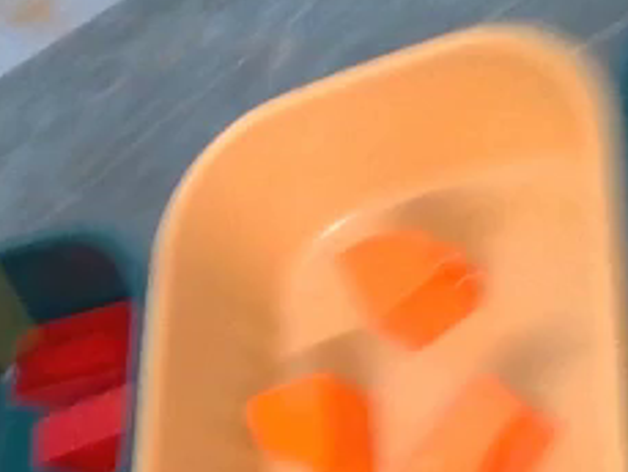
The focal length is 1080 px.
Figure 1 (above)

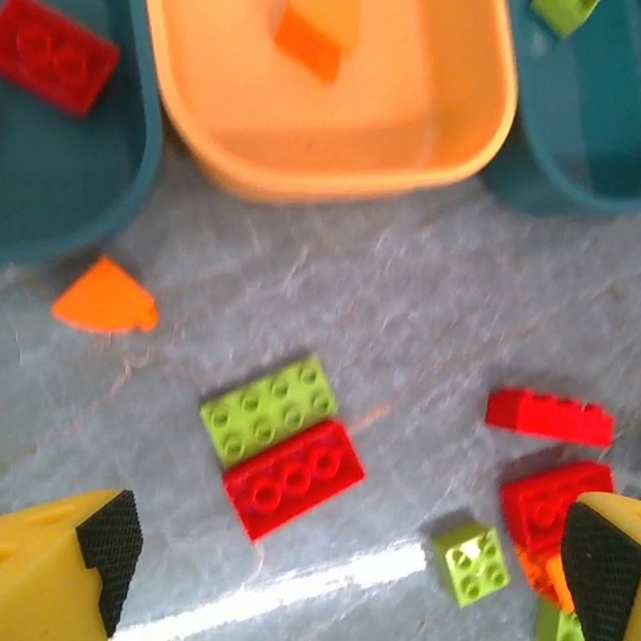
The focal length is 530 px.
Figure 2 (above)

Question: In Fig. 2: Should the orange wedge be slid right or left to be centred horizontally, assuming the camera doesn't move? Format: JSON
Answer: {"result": "right"}

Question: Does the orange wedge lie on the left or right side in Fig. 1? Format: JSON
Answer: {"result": "right"}

